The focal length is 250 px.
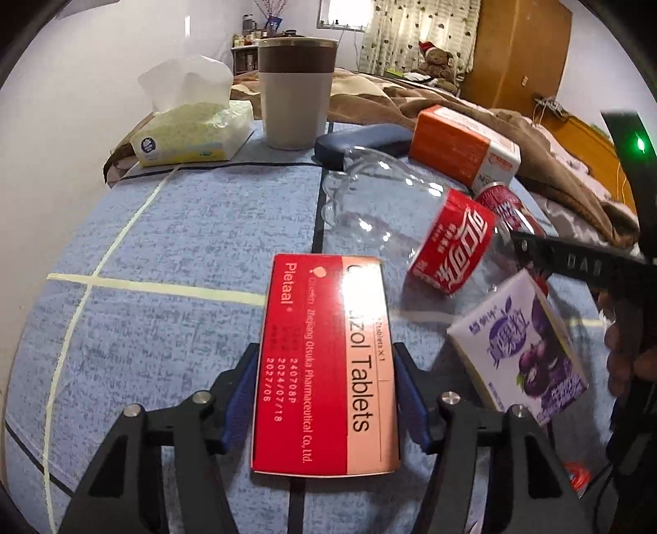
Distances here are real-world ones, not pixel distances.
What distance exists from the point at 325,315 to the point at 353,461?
0.216 ft

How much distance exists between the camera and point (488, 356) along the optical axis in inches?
3.64

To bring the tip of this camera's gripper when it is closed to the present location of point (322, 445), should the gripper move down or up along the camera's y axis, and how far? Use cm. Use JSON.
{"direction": "down", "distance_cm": 2.8}

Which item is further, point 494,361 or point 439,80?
point 439,80

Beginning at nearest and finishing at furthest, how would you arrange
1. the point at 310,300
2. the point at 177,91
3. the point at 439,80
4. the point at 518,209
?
the point at 310,300 < the point at 518,209 < the point at 177,91 < the point at 439,80

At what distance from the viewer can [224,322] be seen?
12.8 cm

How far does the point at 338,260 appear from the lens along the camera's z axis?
136 millimetres

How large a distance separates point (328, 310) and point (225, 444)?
0.07 m

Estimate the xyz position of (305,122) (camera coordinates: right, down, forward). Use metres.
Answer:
(-0.021, -0.174, 0.233)

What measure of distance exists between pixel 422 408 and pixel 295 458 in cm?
5.1

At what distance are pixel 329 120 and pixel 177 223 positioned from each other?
40.5cm

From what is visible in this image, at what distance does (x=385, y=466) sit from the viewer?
78 mm

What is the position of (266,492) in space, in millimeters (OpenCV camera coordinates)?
(-26, 92, 81)

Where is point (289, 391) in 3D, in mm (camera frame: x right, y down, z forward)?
(-15, 44, 96)

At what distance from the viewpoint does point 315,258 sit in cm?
13.6

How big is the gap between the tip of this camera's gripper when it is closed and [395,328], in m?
0.04

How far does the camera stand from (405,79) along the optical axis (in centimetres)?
156.1

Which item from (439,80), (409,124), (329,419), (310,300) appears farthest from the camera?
(439,80)

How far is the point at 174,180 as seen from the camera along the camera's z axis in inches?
8.29

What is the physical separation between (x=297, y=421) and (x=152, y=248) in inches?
6.15

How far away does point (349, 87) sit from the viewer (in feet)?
1.79

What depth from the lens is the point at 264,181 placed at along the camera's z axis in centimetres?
20.9

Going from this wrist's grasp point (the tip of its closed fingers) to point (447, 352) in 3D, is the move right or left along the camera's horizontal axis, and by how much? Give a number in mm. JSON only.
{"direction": "right", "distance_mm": 69}

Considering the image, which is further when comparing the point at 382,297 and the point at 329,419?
the point at 382,297

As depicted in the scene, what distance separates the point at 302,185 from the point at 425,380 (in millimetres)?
183

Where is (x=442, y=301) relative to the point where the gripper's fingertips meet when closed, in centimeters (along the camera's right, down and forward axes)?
(7.4, -2.3, 1.7)

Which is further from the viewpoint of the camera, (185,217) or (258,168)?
(258,168)
